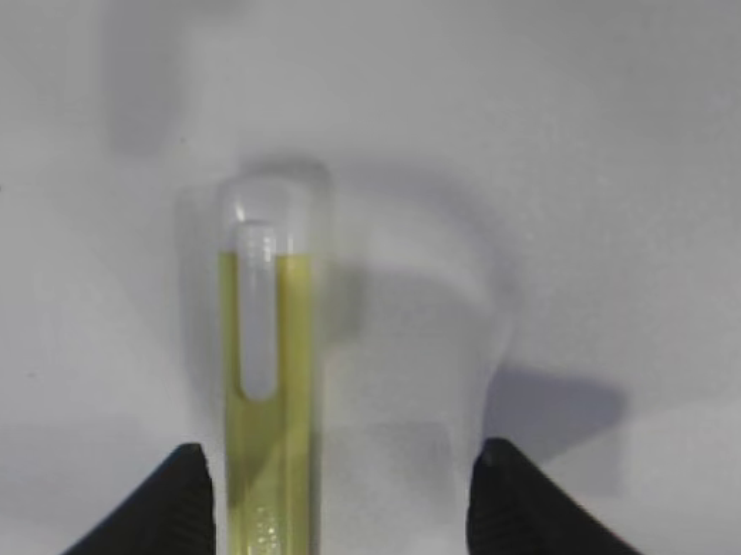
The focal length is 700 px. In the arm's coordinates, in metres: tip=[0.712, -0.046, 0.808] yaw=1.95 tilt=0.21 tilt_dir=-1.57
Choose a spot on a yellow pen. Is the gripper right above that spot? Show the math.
Yellow pen: pixel (266, 470)
Where the gripper would land: (345, 431)
Error right in the image ≈ -0.015 m
Error up in the image ≈ -0.008 m
Image right, in the arm's axes = (cos(yaw), sin(yaw)) = (cos(1.95), sin(1.95)) = (-0.370, 0.929)
Image up, in the arm's axes = (-sin(yaw), cos(yaw)) = (-0.929, -0.370)
Move = error right * image right + error up * image up = -0.015 * (-0.370, 0.929) + (-0.008) * (-0.929, -0.370) = (0.013, -0.011) m
Target = tip + move = (0.712, -0.046) + (0.013, -0.011) = (0.725, -0.057) m
Distance to move = sqrt(0.013^2 + (-0.011)^2) = 0.017 m
Lined up (within 0.02 m)? 0.017 < 0.02, so yes
